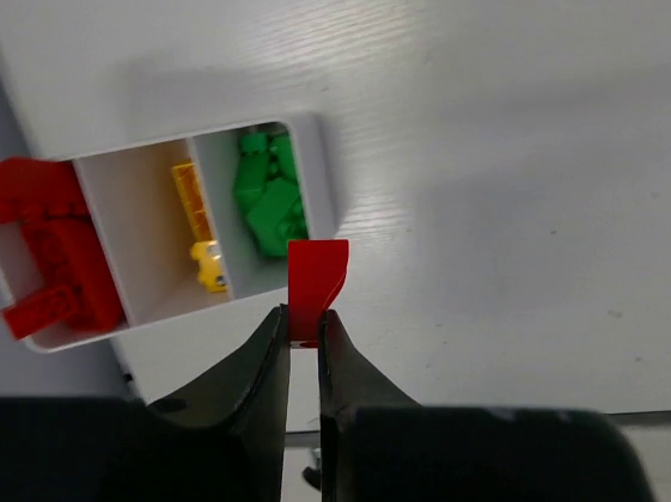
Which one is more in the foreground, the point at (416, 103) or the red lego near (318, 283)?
red lego near (318, 283)

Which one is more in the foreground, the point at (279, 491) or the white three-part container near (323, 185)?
point at (279, 491)

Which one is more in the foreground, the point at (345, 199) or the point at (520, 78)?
point at (520, 78)

